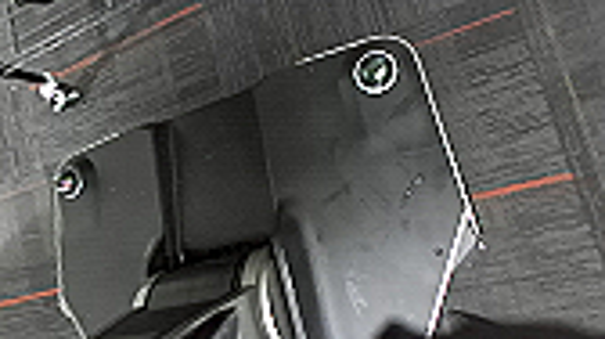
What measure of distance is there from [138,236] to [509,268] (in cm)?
68.7

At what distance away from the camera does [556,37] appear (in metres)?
0.59

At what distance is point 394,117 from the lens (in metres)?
0.40

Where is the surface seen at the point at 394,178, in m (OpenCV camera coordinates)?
(0.124, 0.008, 0.389)

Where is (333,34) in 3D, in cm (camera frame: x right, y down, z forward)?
(8.8, -30.8, 70.2)

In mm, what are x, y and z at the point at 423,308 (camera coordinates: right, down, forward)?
(150, 157, 362)

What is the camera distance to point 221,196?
493mm

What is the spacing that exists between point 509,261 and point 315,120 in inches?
19.76

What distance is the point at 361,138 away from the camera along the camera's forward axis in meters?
0.41

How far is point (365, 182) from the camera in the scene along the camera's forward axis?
0.40 m

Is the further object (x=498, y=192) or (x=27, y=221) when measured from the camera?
(x=27, y=221)

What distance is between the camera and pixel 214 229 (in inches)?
19.09

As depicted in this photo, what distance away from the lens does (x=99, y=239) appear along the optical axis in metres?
0.52

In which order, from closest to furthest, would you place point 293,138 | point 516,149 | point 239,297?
1. point 239,297
2. point 293,138
3. point 516,149

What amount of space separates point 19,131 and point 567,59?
4.614 feet

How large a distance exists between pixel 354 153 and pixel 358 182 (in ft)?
0.12

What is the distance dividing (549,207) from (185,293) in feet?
2.16

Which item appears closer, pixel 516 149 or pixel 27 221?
pixel 516 149

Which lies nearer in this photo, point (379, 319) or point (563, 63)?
point (379, 319)

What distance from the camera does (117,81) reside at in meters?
0.86

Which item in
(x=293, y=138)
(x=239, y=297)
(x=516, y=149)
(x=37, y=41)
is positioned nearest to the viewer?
(x=239, y=297)

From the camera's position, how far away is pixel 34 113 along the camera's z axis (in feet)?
3.10

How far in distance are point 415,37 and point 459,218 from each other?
1.475 feet
